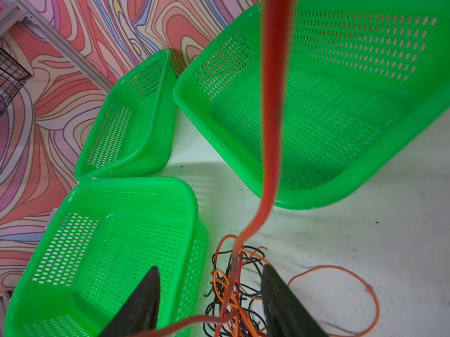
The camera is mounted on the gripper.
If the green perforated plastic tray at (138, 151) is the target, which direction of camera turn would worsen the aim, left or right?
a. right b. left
a
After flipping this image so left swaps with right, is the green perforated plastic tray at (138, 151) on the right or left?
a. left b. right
b
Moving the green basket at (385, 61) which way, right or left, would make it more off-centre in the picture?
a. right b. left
a
